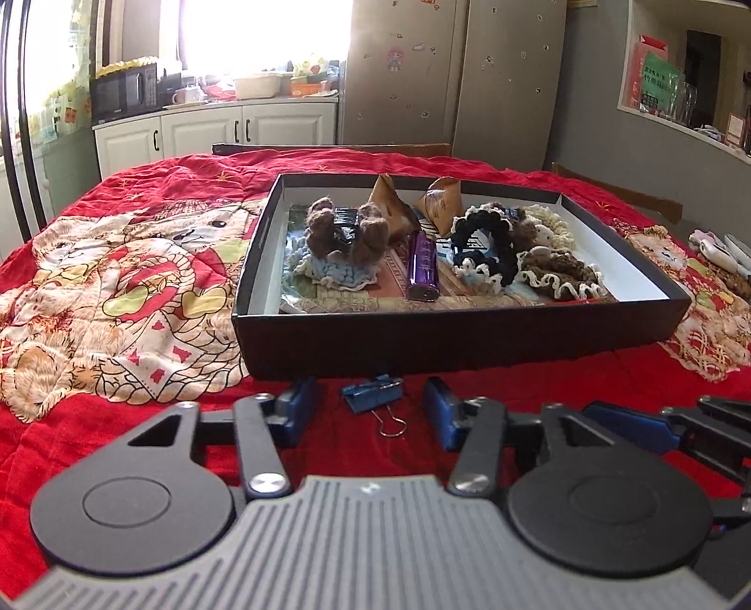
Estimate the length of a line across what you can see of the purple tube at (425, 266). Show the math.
Real size: about 2.0 cm
Edges: (408, 266), (436, 266)
Size in the image = 436 - 408 = 28 px
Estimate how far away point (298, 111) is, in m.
1.471
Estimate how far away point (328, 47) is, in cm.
161.9
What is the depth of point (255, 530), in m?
0.046
